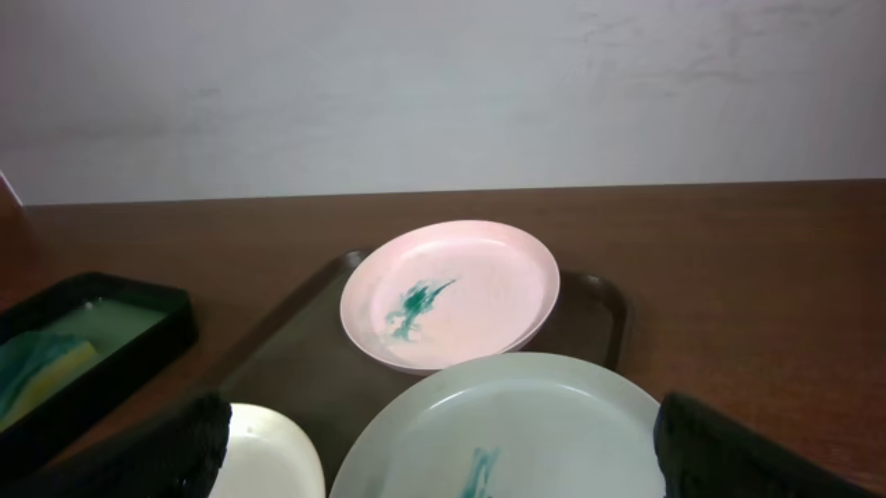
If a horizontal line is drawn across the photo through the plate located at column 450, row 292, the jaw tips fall below it.
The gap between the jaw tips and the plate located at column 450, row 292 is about 32.4 cm.
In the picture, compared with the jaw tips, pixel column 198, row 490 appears lower.
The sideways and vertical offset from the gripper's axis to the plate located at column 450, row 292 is 0.9 cm to the right and 14.1 cm down.
